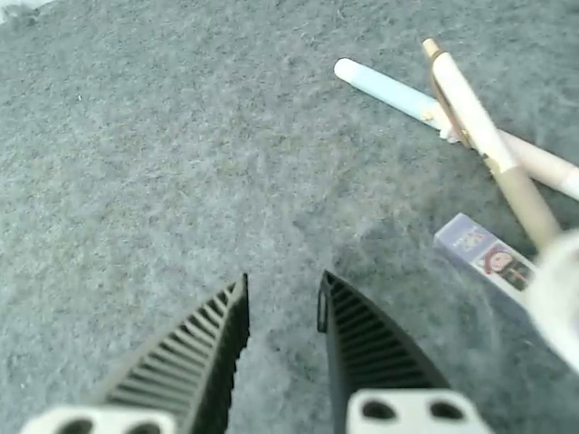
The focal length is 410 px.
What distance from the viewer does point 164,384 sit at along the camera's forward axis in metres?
0.083

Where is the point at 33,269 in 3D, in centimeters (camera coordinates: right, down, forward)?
(-14.3, 2.9, 23.2)

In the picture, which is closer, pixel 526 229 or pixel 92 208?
pixel 526 229

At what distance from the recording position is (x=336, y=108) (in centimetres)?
21.5

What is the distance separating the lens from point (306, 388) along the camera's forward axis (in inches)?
6.50

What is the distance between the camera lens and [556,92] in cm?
18.8

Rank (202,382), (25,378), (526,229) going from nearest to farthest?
(202,382)
(526,229)
(25,378)

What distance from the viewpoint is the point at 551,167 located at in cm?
16.3

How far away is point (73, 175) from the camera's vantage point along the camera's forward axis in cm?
25.3

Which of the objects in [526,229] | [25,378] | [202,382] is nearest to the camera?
[202,382]

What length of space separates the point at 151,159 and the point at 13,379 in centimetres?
13.4

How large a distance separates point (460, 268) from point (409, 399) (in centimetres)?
10.2

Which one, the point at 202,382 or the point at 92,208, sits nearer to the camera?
the point at 202,382

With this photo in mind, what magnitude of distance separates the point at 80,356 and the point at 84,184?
102mm

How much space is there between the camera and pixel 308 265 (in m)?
0.185

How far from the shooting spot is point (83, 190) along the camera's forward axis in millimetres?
245

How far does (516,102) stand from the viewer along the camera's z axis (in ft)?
0.628

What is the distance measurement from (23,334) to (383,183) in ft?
0.658

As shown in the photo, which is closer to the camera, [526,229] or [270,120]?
[526,229]

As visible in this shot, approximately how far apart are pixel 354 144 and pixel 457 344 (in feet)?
0.336

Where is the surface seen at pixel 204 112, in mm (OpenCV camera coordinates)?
(-49, -63, 242)

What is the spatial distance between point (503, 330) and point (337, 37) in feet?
0.585

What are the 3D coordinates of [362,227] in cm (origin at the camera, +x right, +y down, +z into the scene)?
(3.4, 0.4, 18.5)
